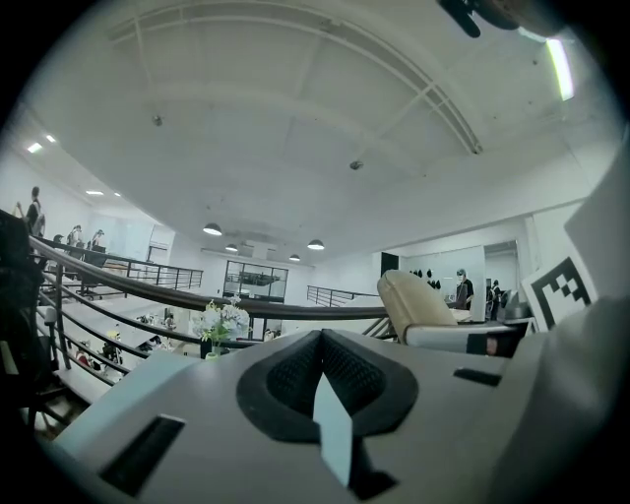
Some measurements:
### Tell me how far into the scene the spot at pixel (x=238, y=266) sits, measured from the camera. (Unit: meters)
approx. 6.16 metres

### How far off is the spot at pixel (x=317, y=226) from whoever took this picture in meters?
approx. 4.93 metres

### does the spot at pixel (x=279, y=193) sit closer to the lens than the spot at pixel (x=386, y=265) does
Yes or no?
yes

